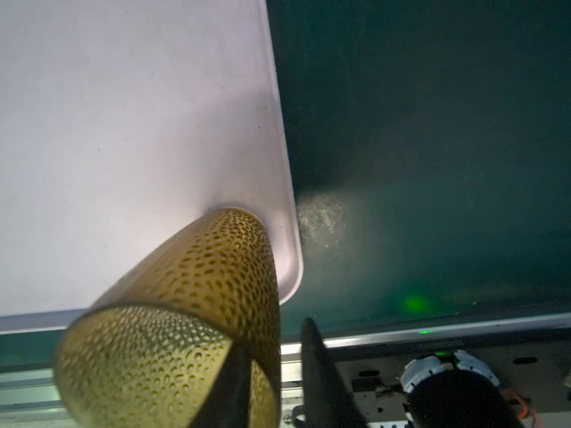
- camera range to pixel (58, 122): 14.2 centimeters
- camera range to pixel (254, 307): 8.7 centimeters
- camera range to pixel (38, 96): 13.7 centimeters
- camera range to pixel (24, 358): 22.5 centimeters
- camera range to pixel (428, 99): 13.9 centimeters
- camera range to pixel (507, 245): 17.2 centimeters
